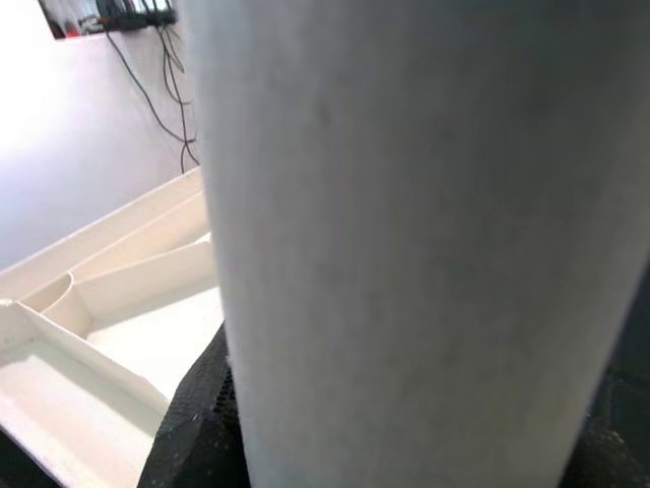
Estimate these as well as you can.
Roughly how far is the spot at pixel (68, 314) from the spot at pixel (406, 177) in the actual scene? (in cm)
approx 27.1 centimeters
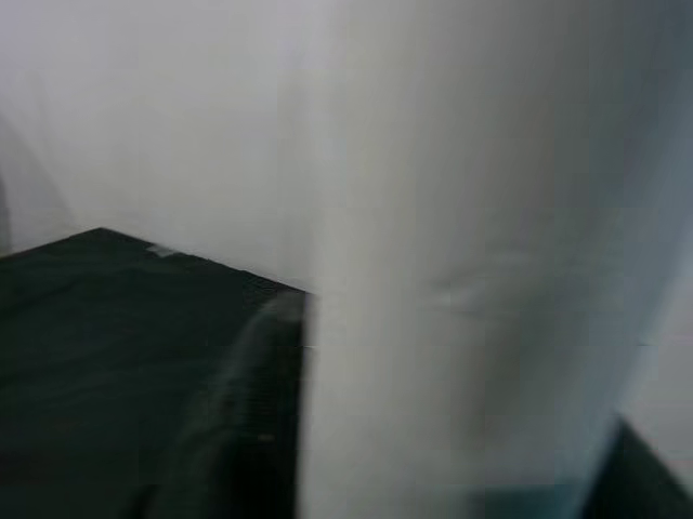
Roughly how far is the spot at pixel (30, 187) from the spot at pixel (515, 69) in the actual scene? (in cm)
approx 96.1 centimeters
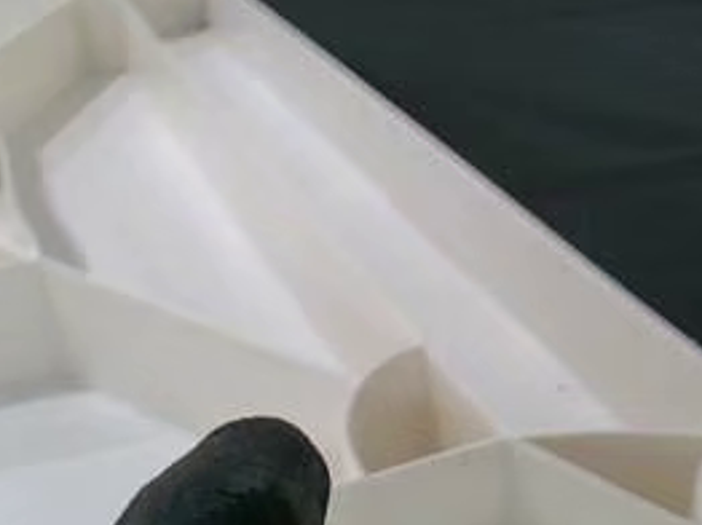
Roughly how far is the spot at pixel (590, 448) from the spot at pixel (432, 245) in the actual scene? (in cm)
approx 11.6 centimeters
